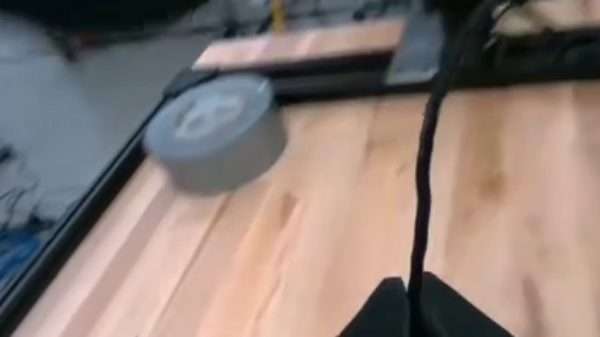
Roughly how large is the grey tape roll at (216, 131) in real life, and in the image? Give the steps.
Real size ≈ 12.2 cm
Opposite edges: (158, 161), (276, 111)
Size in pixels = √((276 - 158)² + (161 - 111)²) = 128 px
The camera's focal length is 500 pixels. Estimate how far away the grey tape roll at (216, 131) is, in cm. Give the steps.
Distance = focal length · real size / size in pixels = 500 · 12.2 / 128 = 47.7 cm
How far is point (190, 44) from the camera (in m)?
2.637
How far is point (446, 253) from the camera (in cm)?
36.7
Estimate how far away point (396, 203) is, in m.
0.415
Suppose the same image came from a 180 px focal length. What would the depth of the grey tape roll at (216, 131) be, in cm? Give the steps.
Distance = focal length · real size / size in pixels = 180 · 12.2 / 128 = 17.2 cm
